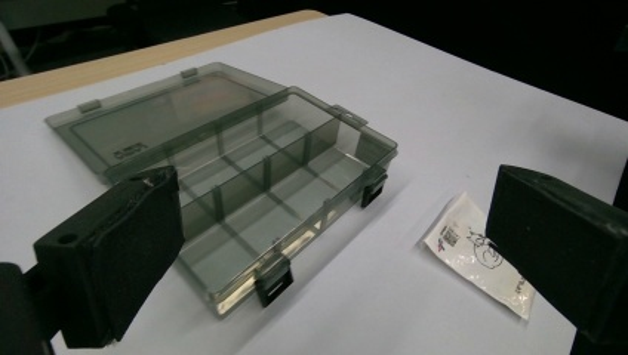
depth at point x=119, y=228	2.4 inches
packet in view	yep
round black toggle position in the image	can't see any round black toggle
